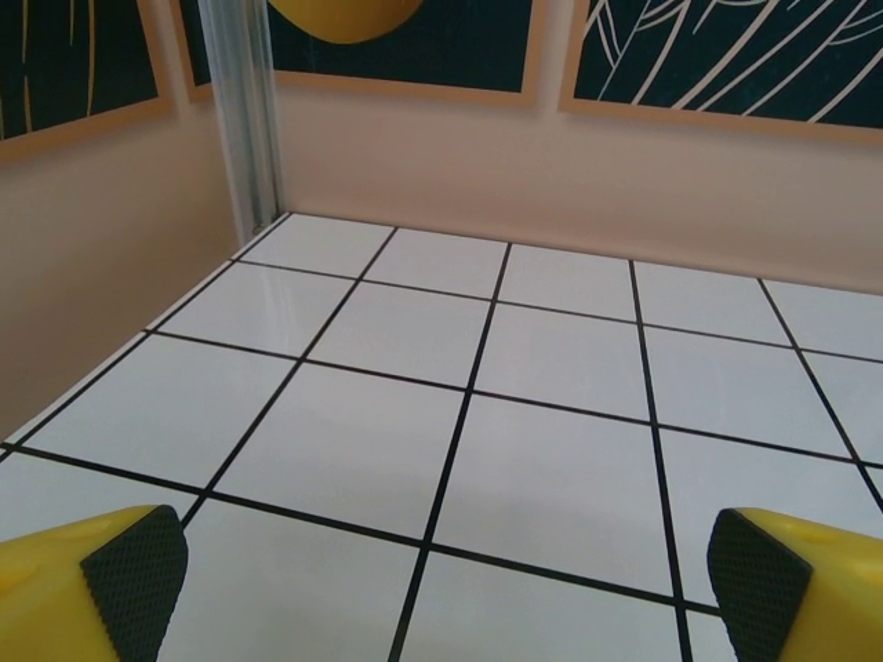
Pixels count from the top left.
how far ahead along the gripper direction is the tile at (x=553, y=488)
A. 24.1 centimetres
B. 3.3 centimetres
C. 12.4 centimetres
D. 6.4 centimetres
C. 12.4 centimetres
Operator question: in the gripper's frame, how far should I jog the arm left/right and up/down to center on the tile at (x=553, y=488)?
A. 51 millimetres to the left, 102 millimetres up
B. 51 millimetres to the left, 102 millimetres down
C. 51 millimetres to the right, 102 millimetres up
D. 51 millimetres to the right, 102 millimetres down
D. 51 millimetres to the right, 102 millimetres down
